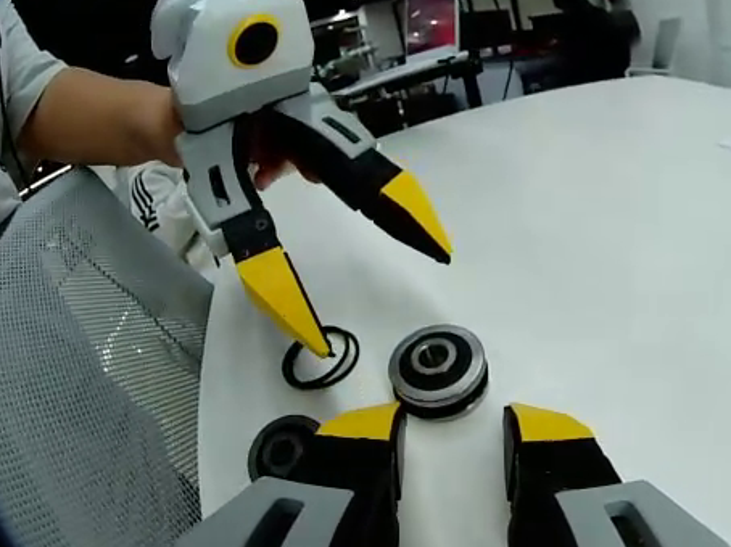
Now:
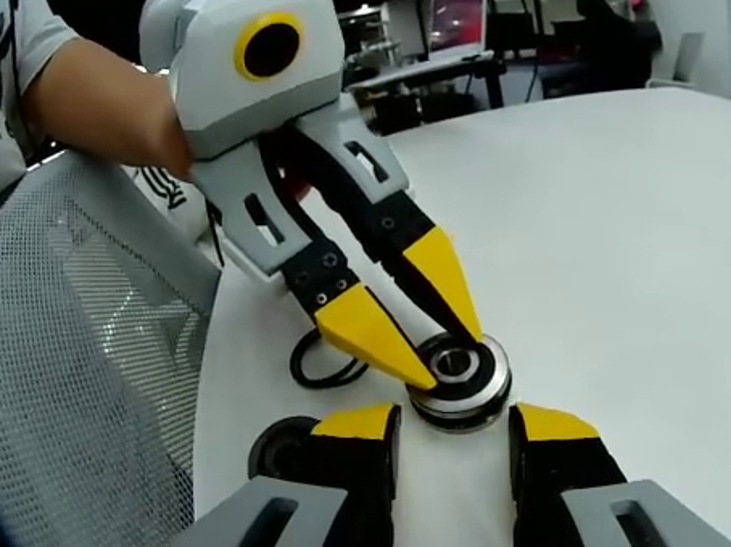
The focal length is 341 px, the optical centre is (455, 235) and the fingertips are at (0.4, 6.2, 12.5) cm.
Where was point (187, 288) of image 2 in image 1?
[181, 305]
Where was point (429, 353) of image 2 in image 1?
[410, 347]
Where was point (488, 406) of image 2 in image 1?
[467, 394]
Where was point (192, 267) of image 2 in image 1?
[185, 284]
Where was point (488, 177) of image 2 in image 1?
[467, 177]
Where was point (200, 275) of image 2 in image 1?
[193, 292]
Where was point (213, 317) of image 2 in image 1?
[208, 327]
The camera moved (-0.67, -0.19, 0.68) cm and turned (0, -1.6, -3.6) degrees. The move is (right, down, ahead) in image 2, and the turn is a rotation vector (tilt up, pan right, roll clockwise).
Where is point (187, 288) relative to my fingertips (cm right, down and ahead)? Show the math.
Match in image 1: (181, 305)
Lens distortion: too large to triangulate
Depth by eye ≈ 21.3 cm
Right of the camera ≈ -21.9 cm
Down from the camera ≈ 4.3 cm
Offset = (right, down, depth) - fingertips = (-21.9, 4.3, 21.3) - (0.4, 6.2, 12.5) = (-22.3, -1.9, 8.8) cm
If I closed now, would that point be between the fingertips? no
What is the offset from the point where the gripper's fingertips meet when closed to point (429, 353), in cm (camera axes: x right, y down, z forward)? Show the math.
Match in image 1: (410, 347)
Lens distortion: too large to triangulate
Depth by eye ≈ 13.2 cm
Right of the camera ≈ -1.1 cm
Down from the camera ≈ 4.7 cm
Offset = (right, down, depth) - fingertips = (-1.1, 4.7, 13.2) - (0.4, 6.2, 12.5) = (-1.5, -1.5, 0.7) cm
If I closed now, would that point be between the fingertips? maybe
